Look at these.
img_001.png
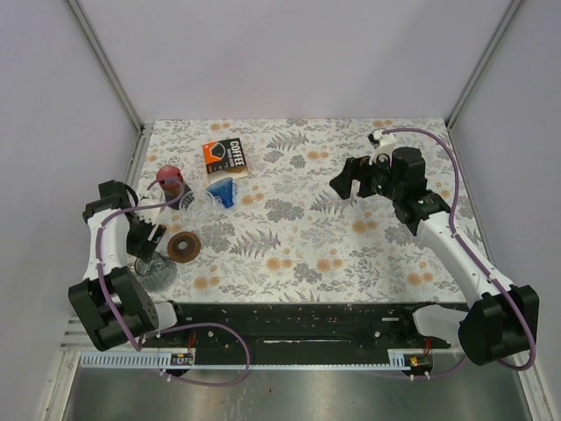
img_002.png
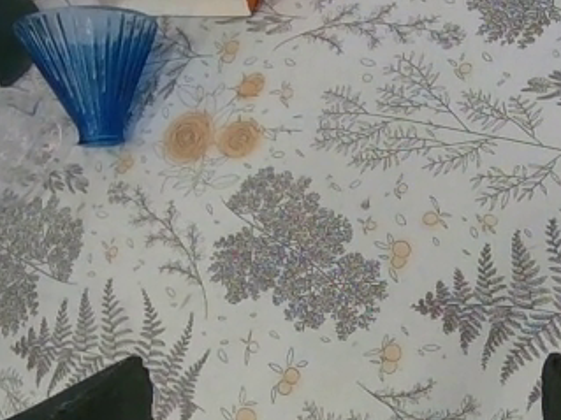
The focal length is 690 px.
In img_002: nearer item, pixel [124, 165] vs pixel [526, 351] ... Pixel [526, 351]
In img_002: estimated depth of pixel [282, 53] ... 48.1 cm
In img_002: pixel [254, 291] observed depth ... 42.3 cm
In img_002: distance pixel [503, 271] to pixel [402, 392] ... 8.6 cm
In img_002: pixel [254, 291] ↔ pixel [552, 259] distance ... 17.6 cm
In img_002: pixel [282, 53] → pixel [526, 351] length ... 25.9 cm
